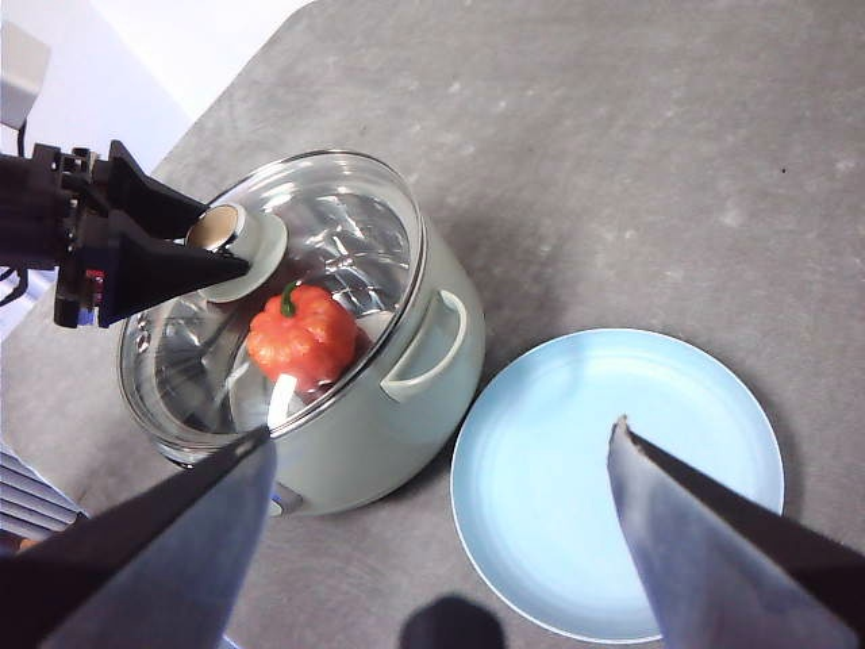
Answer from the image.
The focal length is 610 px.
sideways move to the small ribbed orange-red pumpkin seen at (300, 337) (inches; count right as positive):
-3.9
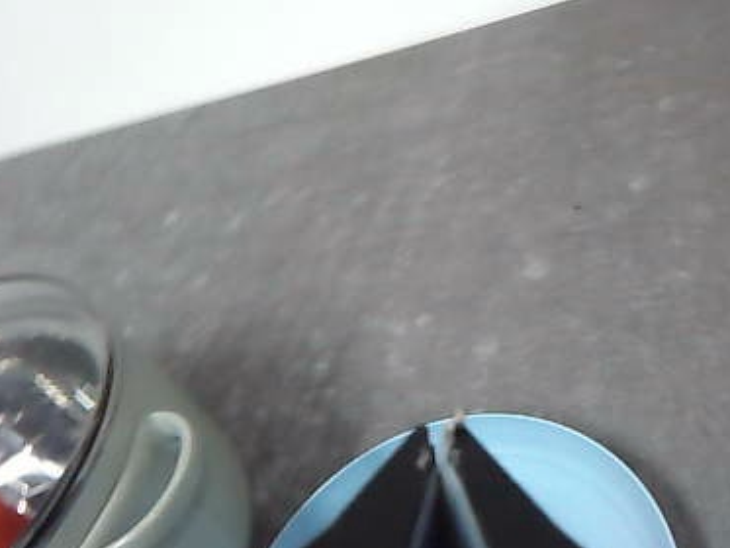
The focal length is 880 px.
sideways move to the plate seen at (584, 517) (inches; use signs: + is right):
2.5
